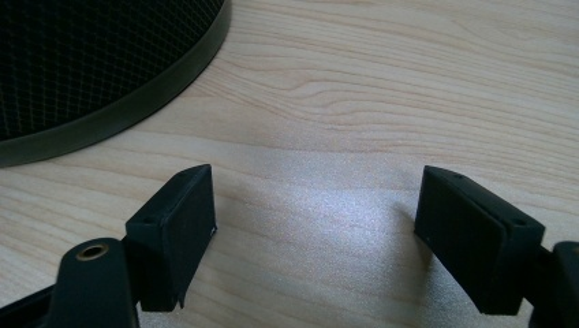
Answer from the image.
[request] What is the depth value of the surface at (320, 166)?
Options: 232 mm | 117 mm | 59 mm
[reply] 117 mm
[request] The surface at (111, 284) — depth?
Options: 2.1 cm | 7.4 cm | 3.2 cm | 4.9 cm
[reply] 4.9 cm
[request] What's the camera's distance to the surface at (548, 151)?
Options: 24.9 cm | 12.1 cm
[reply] 12.1 cm
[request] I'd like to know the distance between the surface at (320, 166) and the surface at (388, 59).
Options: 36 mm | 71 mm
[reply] 71 mm
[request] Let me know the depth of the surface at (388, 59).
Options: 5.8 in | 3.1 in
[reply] 5.8 in
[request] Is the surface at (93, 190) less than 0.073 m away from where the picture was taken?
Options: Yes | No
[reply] No
